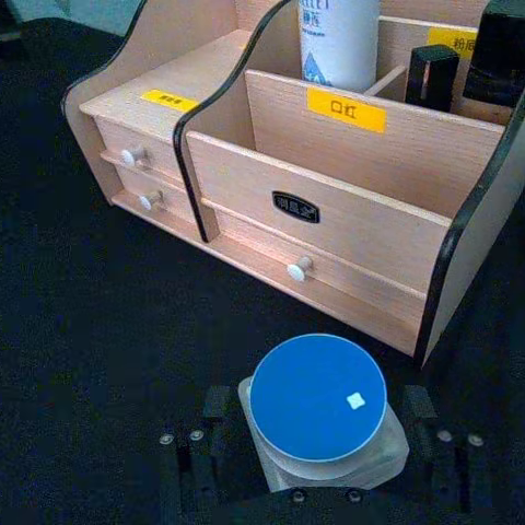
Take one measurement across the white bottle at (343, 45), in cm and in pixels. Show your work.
True size ≈ 4.2 cm
Endpoints: (302, 45), (376, 45)
Size in the image = 376 − 302 = 74 px
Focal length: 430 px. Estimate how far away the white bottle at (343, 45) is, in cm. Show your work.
Depth = focal length × true size ÷ size in the image = 430 × 4.2 ÷ 74 = 24.4 cm
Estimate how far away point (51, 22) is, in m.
0.740
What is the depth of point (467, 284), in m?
0.252
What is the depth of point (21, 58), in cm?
33.7
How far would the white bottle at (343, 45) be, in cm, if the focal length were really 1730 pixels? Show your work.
Depth = focal length × true size ÷ size in the image = 1730 × 4.2 ÷ 74 = 98.2 cm
